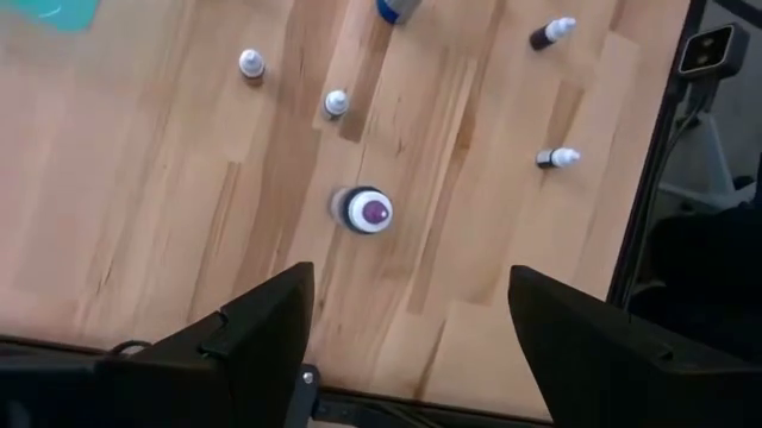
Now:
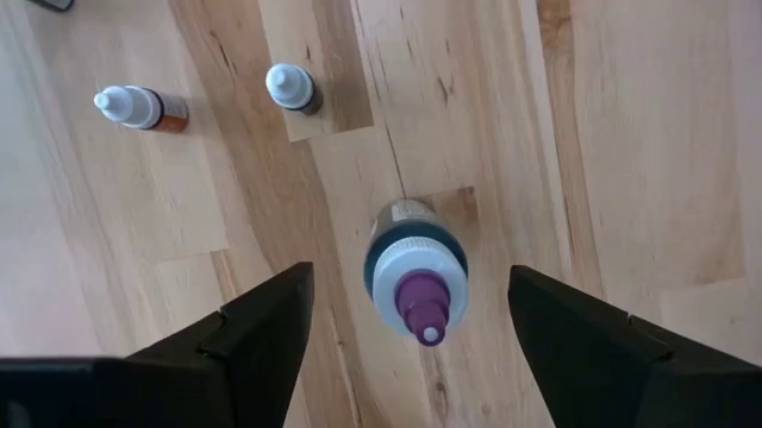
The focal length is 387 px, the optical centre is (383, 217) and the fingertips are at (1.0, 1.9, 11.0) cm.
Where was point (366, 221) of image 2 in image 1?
[329, 188]
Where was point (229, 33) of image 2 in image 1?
[310, 55]
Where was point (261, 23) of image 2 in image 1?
[329, 61]
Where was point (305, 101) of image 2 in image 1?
[340, 113]
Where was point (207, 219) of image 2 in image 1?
[240, 141]
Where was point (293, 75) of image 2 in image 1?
[346, 99]
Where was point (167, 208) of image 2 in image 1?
[219, 122]
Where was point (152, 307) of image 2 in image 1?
[169, 176]
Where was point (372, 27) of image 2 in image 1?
[382, 97]
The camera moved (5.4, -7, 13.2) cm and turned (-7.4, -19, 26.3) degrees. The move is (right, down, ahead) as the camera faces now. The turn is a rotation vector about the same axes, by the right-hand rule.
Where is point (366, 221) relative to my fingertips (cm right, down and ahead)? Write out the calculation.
Match in image 1: (329, 188)
Lens distortion: small
With the camera's turn undone = (329, 188) rotated by (7.4, 19, -26.3) degrees = (435, 136)
Disparity in y = 136 - 221 = -85 px
Pixels from centre = 136 - 217 = -81 px
Depth = (focal length · move down - pixels from centre · move ahead) / disparity = (387 · (-7) - (-81) · 13.2) / (-85) = (-2709 - (-1069.2)) / (-85) = -1639.8 / (-85) = 19.3 cm
Right of the camera = (x - centre x) · depth / focal length = (366 - 383) · 19.3 / 387 = -0.8 cm
Down from the camera = (y - centre y) · depth / focal length = (221 - 217) · 19.3 / 387 = 0.2 cm
Offset = (right, down, depth) - fingertips = (-0.8, 0.2, 19.3) - (1.0, 1.9, 11.0) = (-1.8, -1.7, 8.3) cm
Between the fingers? no
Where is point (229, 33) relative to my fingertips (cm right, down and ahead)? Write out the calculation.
Match in image 1: (310, 55)
Lens distortion: small
With the camera's turn undone = (310, 55) rotated by (7.4, 19, -26.3) degrees = (357, 24)
Disparity in x = 357 - 229 = 128 px
Pixels from centre = 357 - 383 = -26 px
Depth = (focal length · move right - pixels from centre · move ahead) / disparity = (387 · 5.4 - (-26) · 13.2) / 128 = (2089.8 - (-343.2)) / 128 = 2433 / 128 = 19.0 cm
Right of the camera ≈ -7.7 cm
Down from the camera ≈ -9.1 cm
Offset = (right, down, depth) - fingertips = (-7.7, -9.1, 19.0) - (1.0, 1.9, 11.0) = (-8.7, -11.0, 8.0) cm
Between the fingers? no
